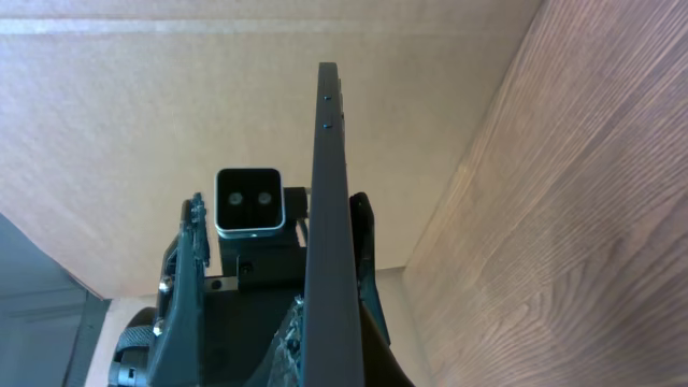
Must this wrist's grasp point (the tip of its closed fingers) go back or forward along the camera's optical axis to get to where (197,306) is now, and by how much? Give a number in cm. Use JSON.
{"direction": "forward", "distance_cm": 4.1}

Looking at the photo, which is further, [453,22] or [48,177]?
[48,177]

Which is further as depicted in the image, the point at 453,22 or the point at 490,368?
the point at 490,368

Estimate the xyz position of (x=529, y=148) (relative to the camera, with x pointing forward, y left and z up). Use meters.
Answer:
(0.457, -0.248, 0.057)

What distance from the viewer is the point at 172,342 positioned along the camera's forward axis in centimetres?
13.3

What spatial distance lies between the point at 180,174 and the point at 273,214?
1.286 feet

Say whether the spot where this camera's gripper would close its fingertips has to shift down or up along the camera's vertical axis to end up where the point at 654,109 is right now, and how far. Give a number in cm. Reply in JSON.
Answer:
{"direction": "up", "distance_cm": 10.7}

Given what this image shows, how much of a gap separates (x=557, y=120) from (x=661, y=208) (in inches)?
5.67

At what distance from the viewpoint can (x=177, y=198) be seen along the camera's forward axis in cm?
59.1

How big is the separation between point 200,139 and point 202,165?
2.15 inches

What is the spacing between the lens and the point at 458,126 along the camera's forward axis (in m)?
0.56

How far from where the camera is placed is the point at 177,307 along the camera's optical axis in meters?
0.13

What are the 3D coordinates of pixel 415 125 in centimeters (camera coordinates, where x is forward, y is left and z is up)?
(54.2, -11.6, 10.4)

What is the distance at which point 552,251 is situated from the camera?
0.44 m

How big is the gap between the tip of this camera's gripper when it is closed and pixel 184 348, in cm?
7.7

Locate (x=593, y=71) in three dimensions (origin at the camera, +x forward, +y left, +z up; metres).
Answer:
(0.355, -0.260, 0.124)

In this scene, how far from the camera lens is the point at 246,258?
194 mm

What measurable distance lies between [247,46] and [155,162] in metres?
0.24

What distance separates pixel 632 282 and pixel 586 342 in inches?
4.16

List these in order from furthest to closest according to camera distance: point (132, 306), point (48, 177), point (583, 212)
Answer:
1. point (132, 306)
2. point (48, 177)
3. point (583, 212)

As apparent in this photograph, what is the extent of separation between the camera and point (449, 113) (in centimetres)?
53.5

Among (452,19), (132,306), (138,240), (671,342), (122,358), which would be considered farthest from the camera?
(132,306)

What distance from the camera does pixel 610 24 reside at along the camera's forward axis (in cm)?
33.3

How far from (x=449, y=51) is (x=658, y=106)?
0.23 m

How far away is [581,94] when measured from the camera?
0.37 m

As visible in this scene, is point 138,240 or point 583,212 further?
point 138,240

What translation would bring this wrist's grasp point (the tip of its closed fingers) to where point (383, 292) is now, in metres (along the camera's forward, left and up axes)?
(0.919, -0.123, -0.259)
